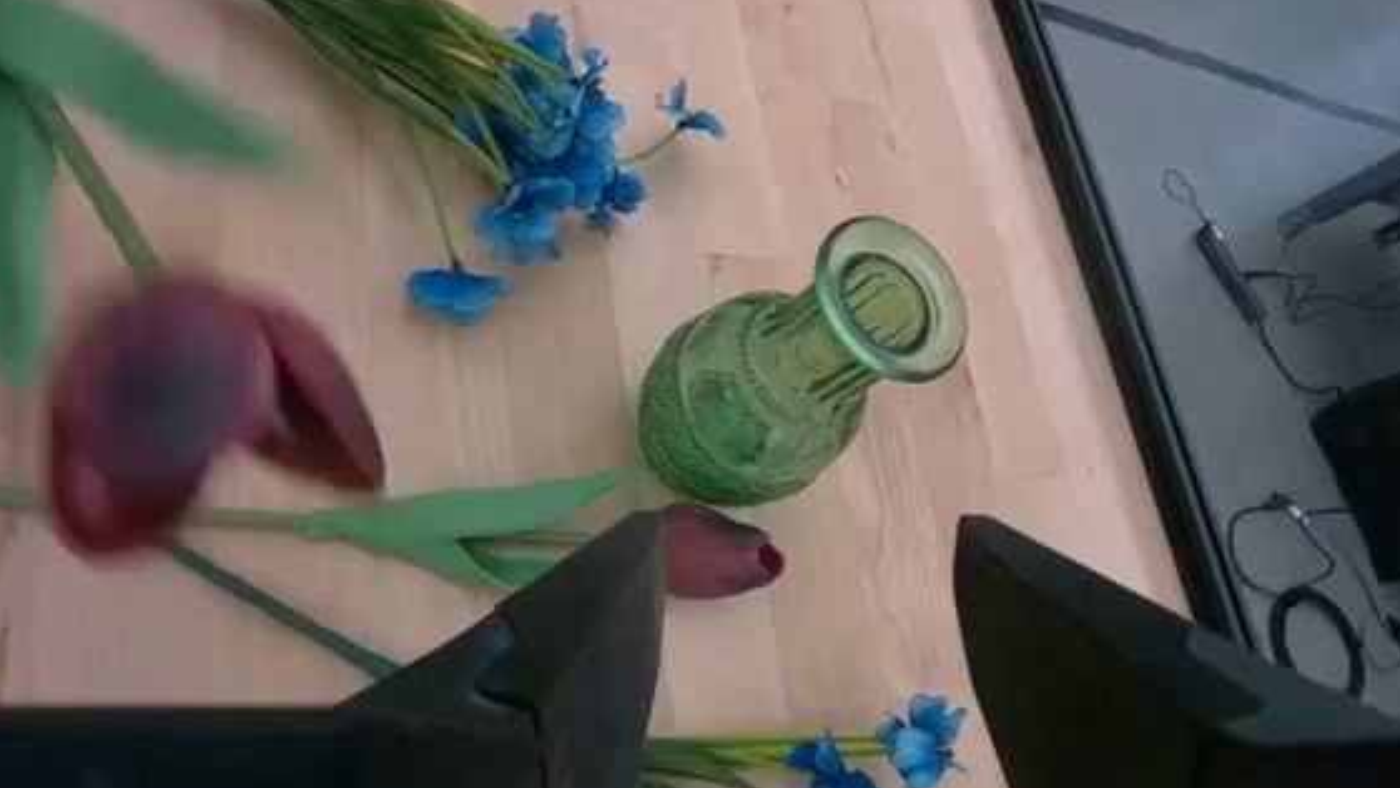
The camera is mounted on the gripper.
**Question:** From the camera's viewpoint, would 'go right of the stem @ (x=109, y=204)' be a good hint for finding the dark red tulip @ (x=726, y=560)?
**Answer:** yes

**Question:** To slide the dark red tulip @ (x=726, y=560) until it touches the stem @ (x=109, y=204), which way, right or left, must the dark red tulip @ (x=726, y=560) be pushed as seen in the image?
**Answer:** left

